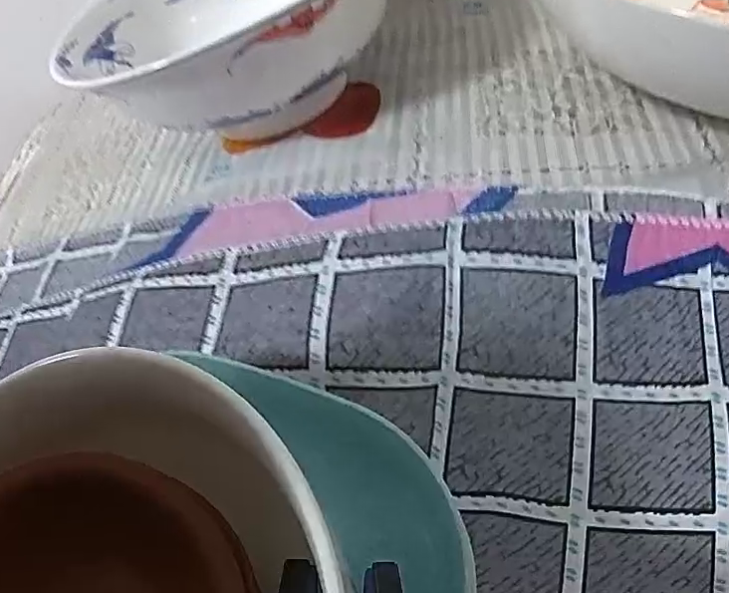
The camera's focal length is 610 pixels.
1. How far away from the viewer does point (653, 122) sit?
approx. 23.7 centimetres
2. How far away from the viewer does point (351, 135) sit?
approx. 28.1 centimetres
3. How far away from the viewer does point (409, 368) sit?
approx. 19.2 centimetres
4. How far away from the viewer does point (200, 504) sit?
approx. 11.3 centimetres
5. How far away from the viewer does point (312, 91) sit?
approx. 26.9 centimetres
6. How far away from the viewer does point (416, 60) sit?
approx. 30.9 centimetres
